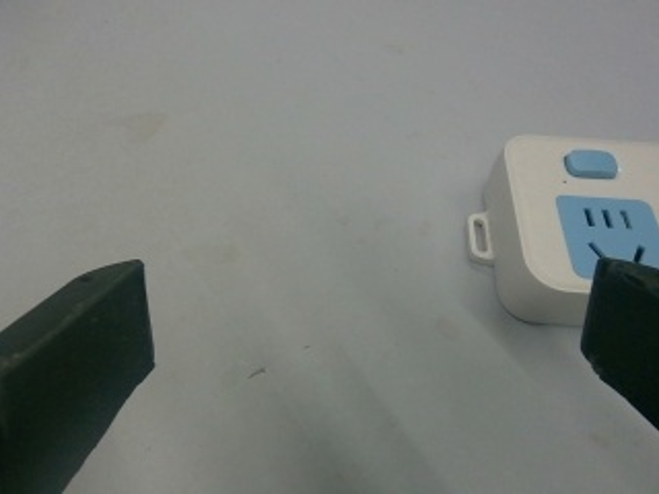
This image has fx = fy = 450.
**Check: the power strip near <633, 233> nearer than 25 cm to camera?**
Yes.

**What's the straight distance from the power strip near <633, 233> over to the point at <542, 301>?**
4.1 cm or so.

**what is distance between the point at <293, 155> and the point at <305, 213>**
Around 3.4 cm, point to point.

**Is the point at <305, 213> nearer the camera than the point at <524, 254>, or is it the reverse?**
The point at <524, 254> is in front.

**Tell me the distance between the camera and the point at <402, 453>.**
Estimated at 14.2 cm.

